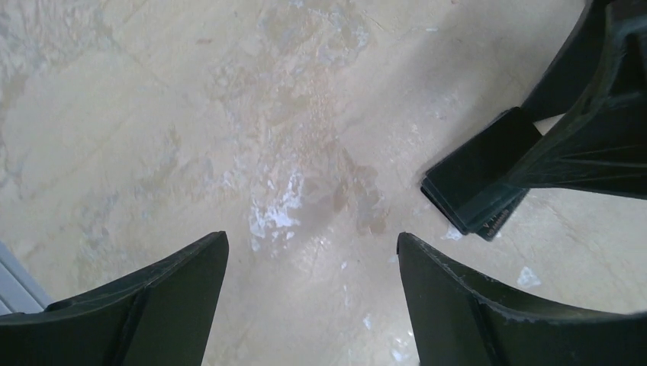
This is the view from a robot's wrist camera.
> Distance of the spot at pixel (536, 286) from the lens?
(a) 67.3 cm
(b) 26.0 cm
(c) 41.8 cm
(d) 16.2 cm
b
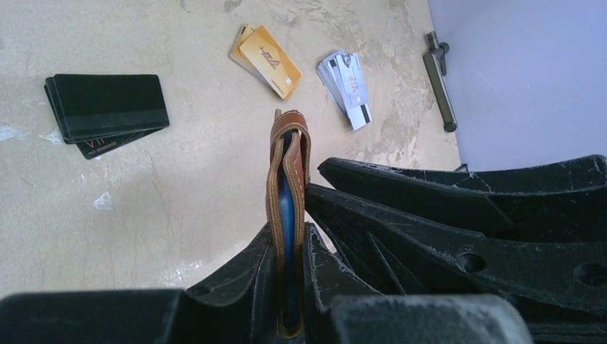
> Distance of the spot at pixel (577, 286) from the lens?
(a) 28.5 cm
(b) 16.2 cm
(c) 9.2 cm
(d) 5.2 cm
c
